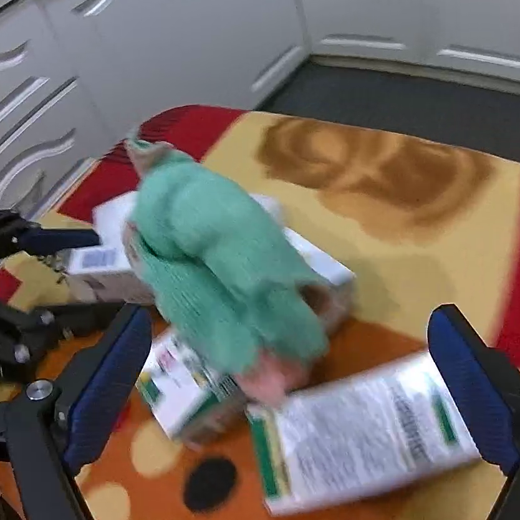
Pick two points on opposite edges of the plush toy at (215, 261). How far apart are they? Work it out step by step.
Real size ≈ 6.4 cm
Edge pixels: (159, 311), (270, 214)
Size in pixels = √((270 − 159)² + (311 − 214)²) = 147 px
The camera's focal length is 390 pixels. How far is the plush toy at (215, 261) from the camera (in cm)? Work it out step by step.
Depth = focal length × real size / size in pixels = 390 × 6.4 / 147 = 17.0 cm
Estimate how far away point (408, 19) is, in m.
1.140
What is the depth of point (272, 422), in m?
0.148
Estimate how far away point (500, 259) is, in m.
0.202
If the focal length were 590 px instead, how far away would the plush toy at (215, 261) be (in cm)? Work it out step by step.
Depth = focal length × real size / size in pixels = 590 × 6.4 / 147 = 25.7 cm
